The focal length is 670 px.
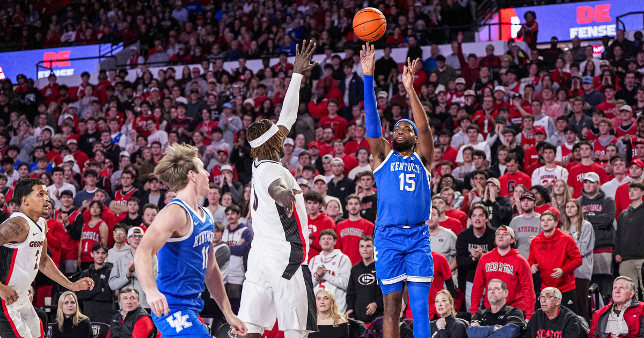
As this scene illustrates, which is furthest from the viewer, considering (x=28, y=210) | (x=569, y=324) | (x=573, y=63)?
(x=573, y=63)

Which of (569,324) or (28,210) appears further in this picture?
(569,324)

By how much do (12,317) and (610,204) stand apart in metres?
8.76

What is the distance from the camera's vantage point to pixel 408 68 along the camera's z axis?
7.09 meters

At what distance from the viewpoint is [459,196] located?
39.6ft

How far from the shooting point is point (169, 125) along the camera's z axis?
57.1 ft

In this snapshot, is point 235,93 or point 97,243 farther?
point 235,93

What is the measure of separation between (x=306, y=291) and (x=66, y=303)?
619 centimetres

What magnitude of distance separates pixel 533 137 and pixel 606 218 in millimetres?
3182

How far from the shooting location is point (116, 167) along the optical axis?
16297 mm

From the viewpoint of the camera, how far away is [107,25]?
2470cm

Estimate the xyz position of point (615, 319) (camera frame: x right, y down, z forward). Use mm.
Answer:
(3877, 1986, 8898)

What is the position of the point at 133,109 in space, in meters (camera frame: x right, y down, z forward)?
(-5.20, -1.63, 18.58)

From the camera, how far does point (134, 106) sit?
18828 millimetres

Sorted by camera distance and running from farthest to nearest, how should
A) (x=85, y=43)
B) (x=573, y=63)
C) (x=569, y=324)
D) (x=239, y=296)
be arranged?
(x=85, y=43)
(x=573, y=63)
(x=239, y=296)
(x=569, y=324)

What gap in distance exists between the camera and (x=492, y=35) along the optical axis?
20.2 meters

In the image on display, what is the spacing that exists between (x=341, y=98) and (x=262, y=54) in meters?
4.61

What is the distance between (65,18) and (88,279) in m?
21.7

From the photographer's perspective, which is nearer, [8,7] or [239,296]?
[239,296]

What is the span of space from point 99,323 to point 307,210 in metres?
3.94

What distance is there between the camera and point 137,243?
1128 cm

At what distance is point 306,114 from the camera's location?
15992 millimetres

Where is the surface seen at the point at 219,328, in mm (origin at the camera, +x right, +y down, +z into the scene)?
(-1609, 2499, 10555)
